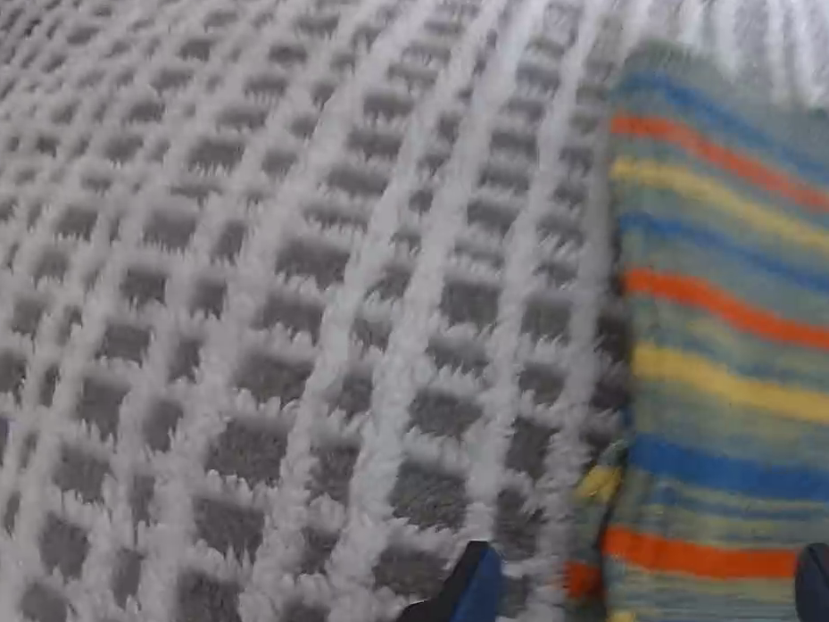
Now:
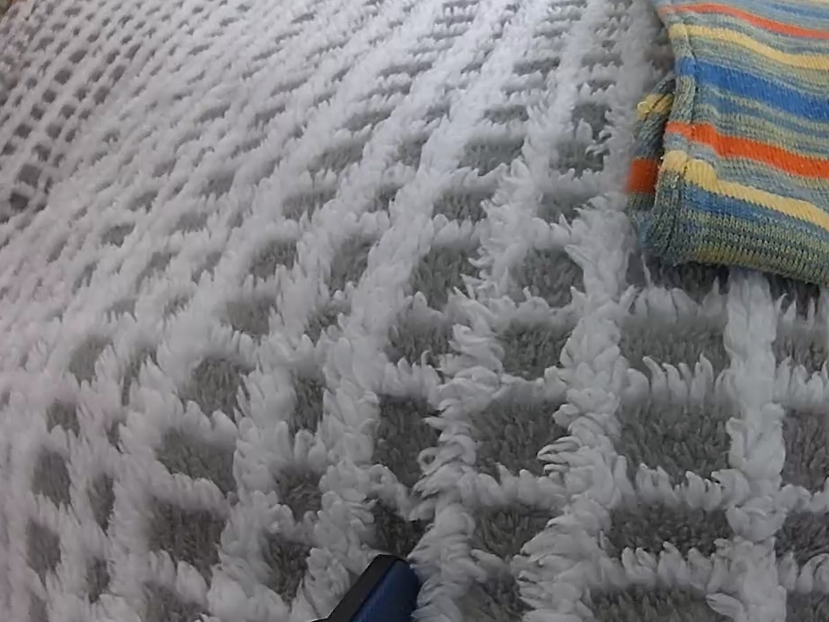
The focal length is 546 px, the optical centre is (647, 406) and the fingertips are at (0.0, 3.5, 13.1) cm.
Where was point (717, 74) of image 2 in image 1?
[671, 457]
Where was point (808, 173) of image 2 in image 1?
[729, 574]
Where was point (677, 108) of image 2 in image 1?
[623, 505]
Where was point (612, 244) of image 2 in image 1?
out of view
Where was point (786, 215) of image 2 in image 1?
out of view
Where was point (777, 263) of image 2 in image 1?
out of view
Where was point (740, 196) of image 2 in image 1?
out of view
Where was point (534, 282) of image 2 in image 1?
out of view
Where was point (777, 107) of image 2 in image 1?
[718, 487]
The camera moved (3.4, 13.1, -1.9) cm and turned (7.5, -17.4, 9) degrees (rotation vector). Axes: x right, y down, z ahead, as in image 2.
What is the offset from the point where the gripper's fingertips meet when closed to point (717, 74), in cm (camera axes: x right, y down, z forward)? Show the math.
In image 1: (671, 457)
Lens distortion: too large to triangulate
Depth by eye ~ 15.5 cm
Right of the camera ~ 2.3 cm
Down from the camera ~ -10.9 cm
From the fingertips = (right, down, depth) - fingertips = (2.3, -10.9, 15.5) - (0.0, 3.5, 13.1) = (2.3, -14.4, 2.4) cm
Would closing now pinch that exact spot? no
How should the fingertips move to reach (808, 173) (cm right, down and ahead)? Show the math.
In image 1: (729, 574)
Lens distortion: large, but it has little effect on this depth
With the camera's turn undone = (729, 574) rotated by (-7.5, 17.4, -9) degrees = (959, 648)
Disparity in y = 648 - 173 = 475 px
Pixels from centre = 648 - 406 = 242 px
Depth = (focal length * move down - pixels from centre * move ahead) / disparity = (546 * 13.1 - 242 * (-1.9)) / 475 = (7152.6 - (-459.8)) / 475 = 7612.4 / 475 = 16.0 cm
Right of the camera ~ 5.2 cm
Down from the camera ~ -7.5 cm
From the fingertips = (right, down, depth) - fingertips = (5.2, -7.5, 16.0) - (0.0, 3.5, 13.1) = (5.2, -11.0, 2.9) cm
Would closing now pinch that exact spot? no
